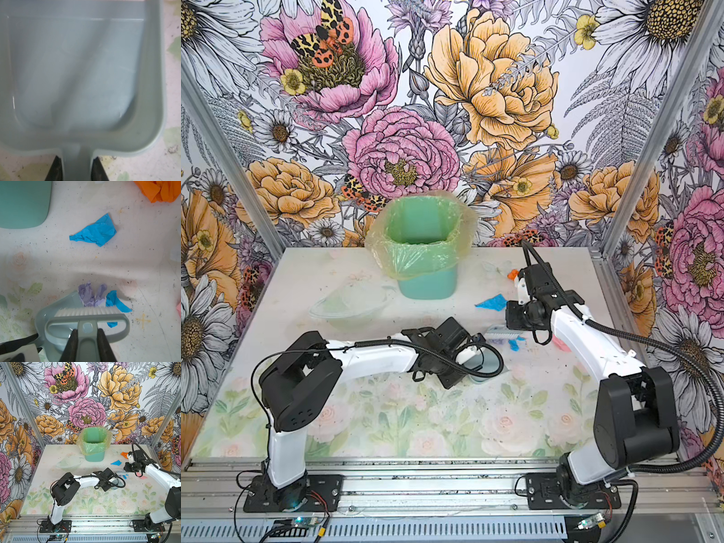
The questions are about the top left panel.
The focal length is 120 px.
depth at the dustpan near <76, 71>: 0.10 meters
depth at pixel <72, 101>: 0.10 meters
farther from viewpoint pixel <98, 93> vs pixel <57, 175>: pixel <98, 93>
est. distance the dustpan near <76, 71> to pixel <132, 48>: 0.05 meters
